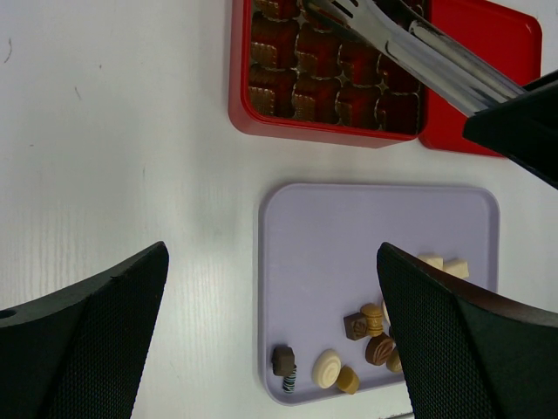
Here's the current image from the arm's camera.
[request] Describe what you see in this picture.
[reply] A pale purple tray holding several small brown and cream pieces that look like chocolates sits on a white surface, below a red box with a brown compartmented insert, with dark gripper parts and a pair of tongs in view.
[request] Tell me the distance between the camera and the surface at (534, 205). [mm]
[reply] roughly 461mm
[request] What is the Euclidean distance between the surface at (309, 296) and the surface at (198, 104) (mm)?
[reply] roughly 216mm
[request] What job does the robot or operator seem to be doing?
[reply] Packing chocolates into a box
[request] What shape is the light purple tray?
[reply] It is a rectangle with rounded corners.
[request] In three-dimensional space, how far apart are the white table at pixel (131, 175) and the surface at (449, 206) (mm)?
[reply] roughly 352mm
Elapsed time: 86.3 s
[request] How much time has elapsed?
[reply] The elapsed time is 86.3 seconds.
